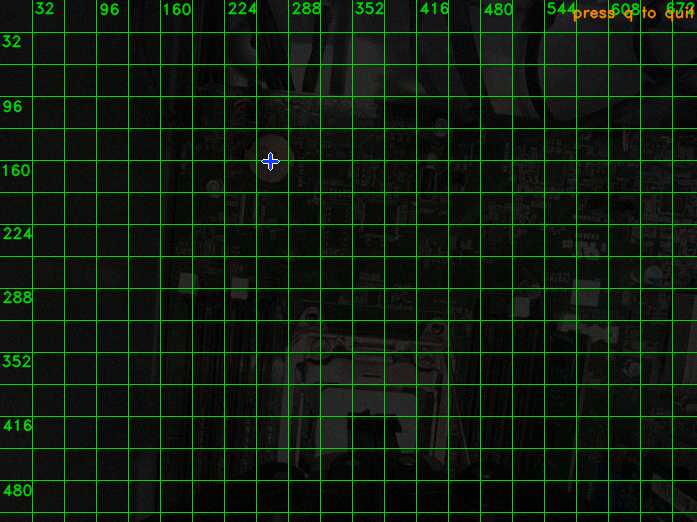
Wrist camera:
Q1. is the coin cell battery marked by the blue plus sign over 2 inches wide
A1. no

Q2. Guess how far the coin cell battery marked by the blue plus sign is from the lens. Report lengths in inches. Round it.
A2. 7

